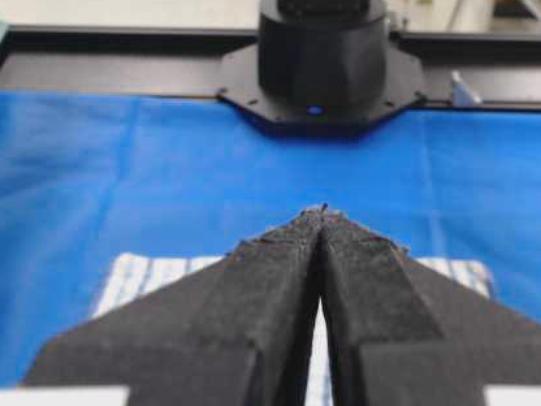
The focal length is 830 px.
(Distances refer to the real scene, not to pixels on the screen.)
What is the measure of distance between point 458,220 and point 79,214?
0.290 metres

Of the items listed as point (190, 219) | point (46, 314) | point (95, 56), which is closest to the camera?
point (46, 314)

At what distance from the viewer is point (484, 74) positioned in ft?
2.796

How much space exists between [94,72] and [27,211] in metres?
0.248

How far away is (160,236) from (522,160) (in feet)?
1.039

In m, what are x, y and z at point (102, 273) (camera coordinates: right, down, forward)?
(-0.027, 0.011, 0.135)

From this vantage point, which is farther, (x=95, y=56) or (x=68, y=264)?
(x=95, y=56)

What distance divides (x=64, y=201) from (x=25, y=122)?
0.449ft

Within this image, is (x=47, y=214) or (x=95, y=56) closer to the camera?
(x=47, y=214)

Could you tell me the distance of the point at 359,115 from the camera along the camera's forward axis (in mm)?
740

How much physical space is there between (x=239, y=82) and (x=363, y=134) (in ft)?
0.445

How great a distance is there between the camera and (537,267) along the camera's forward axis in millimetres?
133

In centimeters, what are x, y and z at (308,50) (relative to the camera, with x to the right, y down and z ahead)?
(3.4, -13.4, 72.4)

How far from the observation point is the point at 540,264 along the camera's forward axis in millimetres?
131

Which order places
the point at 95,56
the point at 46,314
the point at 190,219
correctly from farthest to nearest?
the point at 95,56 > the point at 190,219 > the point at 46,314

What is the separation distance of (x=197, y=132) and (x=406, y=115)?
0.195 m

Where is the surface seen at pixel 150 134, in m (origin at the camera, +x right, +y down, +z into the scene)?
(-0.106, -0.061, 0.740)

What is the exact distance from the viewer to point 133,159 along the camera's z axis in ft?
2.319

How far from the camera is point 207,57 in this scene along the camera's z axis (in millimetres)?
880

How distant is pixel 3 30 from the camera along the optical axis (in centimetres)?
90.0

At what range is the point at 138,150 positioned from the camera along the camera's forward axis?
720mm

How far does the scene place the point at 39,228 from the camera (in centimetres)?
62.7
